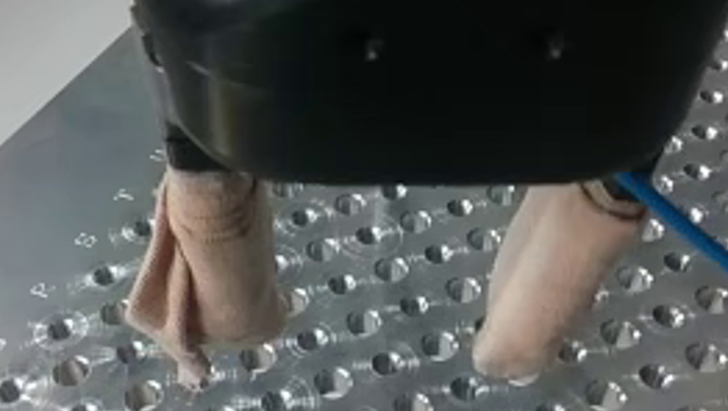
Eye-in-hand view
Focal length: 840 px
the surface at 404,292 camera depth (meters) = 0.22
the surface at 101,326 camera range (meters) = 0.21
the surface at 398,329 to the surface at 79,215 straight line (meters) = 0.10
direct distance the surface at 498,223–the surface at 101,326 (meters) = 0.11
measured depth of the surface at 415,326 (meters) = 0.21
